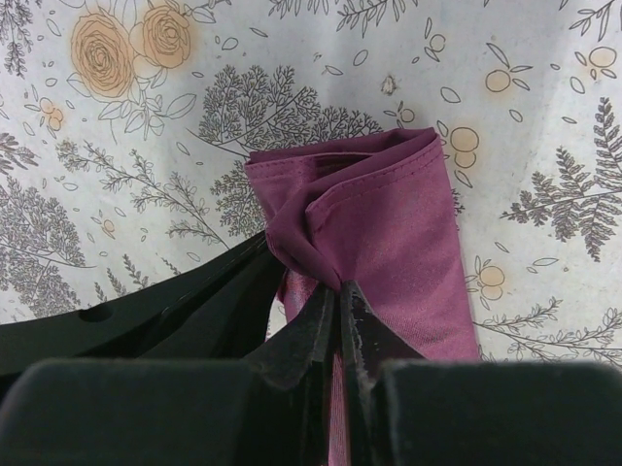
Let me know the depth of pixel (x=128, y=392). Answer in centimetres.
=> Looks like 3 centimetres.
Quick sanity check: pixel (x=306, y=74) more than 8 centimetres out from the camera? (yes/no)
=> yes
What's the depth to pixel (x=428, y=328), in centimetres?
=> About 17 centimetres.
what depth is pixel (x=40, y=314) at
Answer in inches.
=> Estimated at 12 inches.
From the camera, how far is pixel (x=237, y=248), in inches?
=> Looks like 6 inches.
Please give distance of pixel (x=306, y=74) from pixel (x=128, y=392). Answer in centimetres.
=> 16 centimetres
